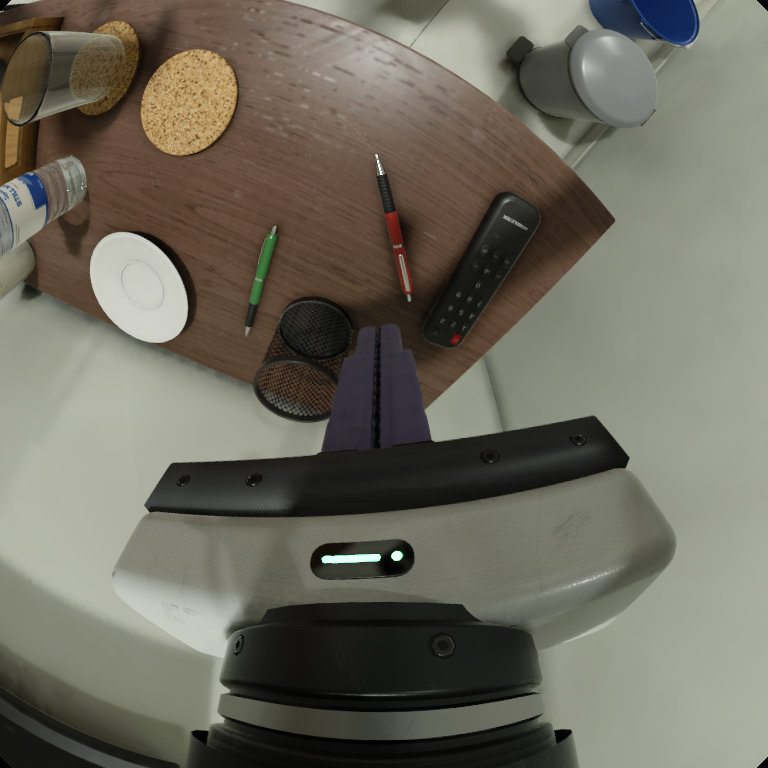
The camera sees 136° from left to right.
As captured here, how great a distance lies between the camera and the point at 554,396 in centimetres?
59.4

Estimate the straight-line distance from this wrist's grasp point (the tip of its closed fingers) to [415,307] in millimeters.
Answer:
130

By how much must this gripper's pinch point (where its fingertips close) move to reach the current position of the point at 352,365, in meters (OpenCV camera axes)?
(-0.013, 0.018, -0.055)

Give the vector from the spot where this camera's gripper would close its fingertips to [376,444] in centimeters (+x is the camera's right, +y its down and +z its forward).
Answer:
(-0.1, 4.8, -9.4)

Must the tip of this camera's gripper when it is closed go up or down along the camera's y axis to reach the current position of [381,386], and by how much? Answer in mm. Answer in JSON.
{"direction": "down", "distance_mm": 28}

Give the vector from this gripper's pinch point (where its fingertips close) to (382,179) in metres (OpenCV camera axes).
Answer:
(0.001, -0.135, 0.013)

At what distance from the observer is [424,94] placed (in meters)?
0.172

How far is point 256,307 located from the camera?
0.314 m

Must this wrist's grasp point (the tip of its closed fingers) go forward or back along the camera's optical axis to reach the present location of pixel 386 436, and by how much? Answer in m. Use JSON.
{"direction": "back", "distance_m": 0.104}

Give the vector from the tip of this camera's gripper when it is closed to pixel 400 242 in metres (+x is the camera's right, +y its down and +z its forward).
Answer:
(0.016, -0.095, 0.052)

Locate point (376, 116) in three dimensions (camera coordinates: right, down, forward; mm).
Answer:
(-6, -205, 187)

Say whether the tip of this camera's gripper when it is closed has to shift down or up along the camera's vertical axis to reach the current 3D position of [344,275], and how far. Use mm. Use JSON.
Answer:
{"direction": "up", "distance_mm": 77}

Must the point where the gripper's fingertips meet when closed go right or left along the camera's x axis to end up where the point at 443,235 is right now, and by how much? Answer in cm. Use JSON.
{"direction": "right", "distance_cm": 5.5}

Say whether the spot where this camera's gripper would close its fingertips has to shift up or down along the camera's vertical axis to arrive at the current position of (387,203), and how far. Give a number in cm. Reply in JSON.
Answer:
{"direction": "up", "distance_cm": 12.0}

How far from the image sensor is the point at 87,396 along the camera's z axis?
0.910 ft

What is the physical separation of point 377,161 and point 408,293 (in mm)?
125

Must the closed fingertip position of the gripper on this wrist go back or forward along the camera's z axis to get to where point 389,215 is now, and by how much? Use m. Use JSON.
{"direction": "forward", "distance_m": 0.034}

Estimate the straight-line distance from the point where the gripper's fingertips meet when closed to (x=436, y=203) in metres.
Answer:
0.139
